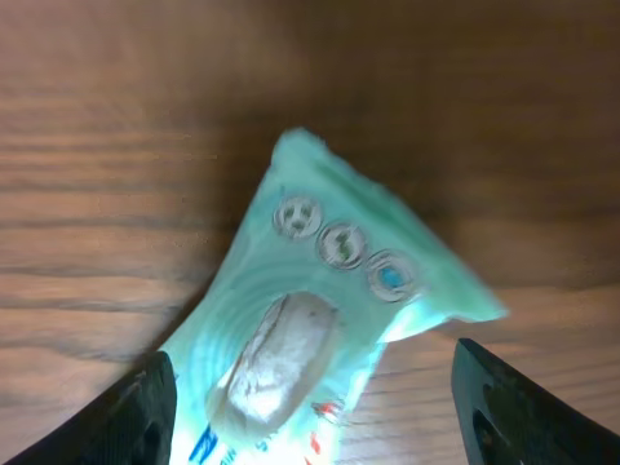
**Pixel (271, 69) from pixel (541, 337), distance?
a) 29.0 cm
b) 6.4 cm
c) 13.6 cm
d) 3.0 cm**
c

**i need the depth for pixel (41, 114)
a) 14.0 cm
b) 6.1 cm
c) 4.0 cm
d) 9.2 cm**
a

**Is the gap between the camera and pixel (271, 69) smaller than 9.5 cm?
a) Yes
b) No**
b

